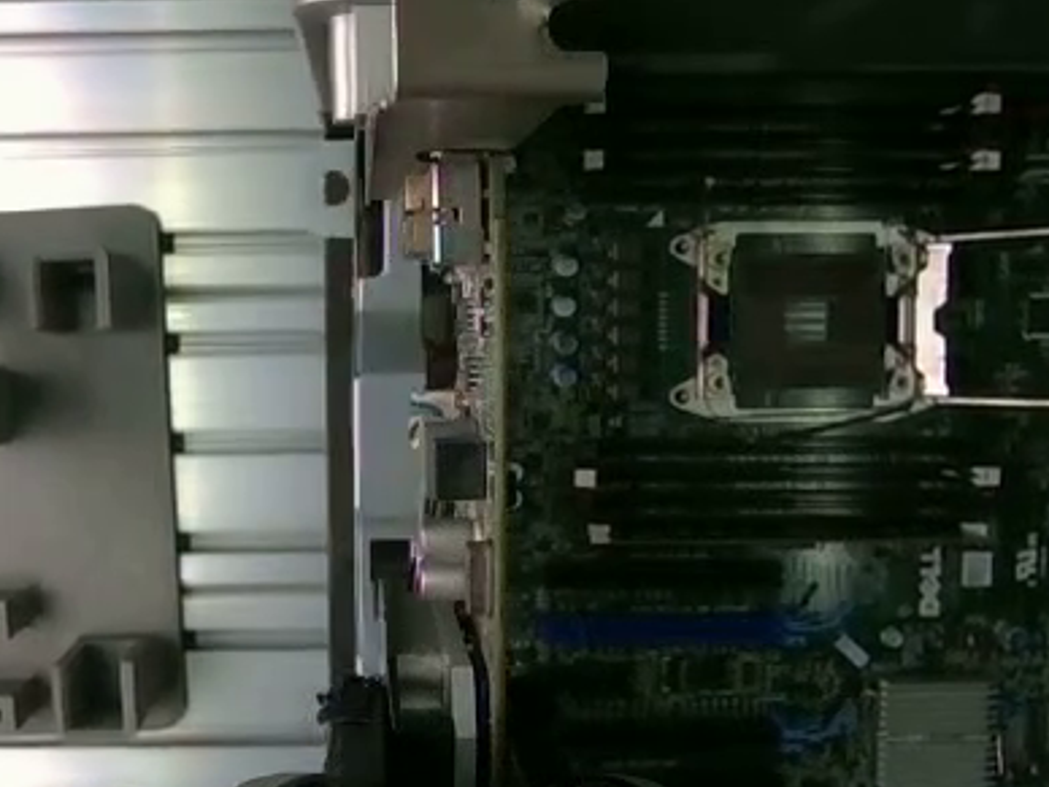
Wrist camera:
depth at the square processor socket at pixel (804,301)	0.399 metres.
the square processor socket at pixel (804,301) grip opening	0.079 metres.
